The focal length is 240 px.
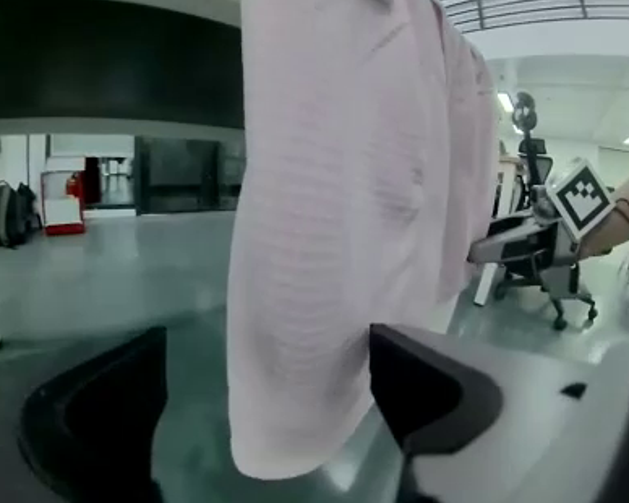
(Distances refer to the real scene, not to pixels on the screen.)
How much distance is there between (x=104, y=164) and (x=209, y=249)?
1686mm

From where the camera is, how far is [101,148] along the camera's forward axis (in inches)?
68.59

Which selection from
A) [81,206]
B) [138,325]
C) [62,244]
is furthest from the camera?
[81,206]

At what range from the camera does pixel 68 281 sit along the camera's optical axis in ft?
2.77

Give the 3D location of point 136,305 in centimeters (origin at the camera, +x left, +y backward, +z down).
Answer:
(71.2, -85.2, 25.1)

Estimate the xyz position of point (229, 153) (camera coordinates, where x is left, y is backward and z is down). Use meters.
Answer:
(1.005, -2.652, -1.170)

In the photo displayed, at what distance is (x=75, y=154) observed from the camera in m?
1.59

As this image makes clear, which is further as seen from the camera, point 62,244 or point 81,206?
point 81,206

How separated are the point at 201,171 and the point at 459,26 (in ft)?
14.29

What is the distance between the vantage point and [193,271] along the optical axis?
123.9 cm

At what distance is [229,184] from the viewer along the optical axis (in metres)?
2.79

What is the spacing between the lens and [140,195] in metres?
2.12

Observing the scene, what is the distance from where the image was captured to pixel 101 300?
808 millimetres

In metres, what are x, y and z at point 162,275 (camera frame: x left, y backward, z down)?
(0.778, -1.136, 0.147)

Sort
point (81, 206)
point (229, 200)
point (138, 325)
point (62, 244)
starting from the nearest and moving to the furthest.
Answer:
1. point (138, 325)
2. point (62, 244)
3. point (81, 206)
4. point (229, 200)

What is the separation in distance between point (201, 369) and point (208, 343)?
0.392 feet

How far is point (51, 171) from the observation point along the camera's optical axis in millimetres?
1216

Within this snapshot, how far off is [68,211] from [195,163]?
1.45 metres

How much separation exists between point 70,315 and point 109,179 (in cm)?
203.0

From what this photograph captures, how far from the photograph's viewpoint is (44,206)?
1.18 metres

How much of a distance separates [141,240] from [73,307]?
0.91m
